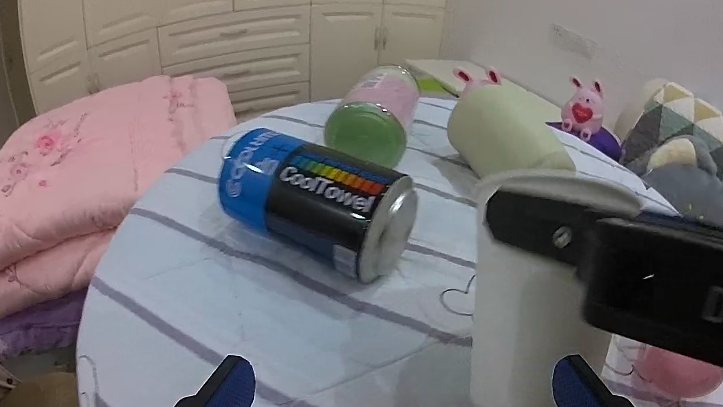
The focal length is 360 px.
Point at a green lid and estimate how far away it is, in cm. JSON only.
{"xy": [362, 131], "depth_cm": 26.4}
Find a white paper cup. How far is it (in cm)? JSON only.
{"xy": [528, 301], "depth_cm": 11.0}
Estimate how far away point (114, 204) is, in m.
0.519
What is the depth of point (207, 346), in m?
0.161
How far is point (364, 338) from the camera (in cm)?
17.9
